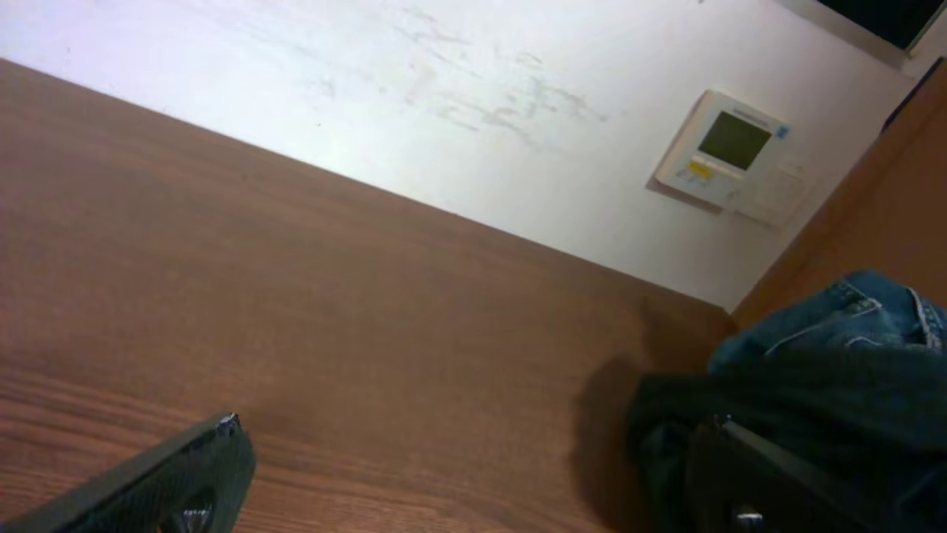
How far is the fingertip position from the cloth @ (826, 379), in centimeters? around 29cm
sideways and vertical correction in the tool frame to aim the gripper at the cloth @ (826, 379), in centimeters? right 21cm, down 11cm
